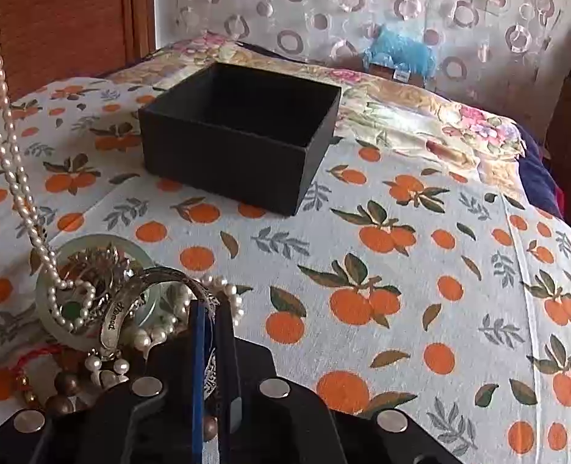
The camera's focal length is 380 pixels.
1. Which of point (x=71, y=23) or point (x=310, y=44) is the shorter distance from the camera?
point (x=71, y=23)
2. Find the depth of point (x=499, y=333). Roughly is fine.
21 cm
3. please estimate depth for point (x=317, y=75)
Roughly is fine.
128 cm
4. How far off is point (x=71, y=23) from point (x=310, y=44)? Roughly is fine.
138 cm
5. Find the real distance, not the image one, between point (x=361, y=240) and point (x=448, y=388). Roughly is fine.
12 cm
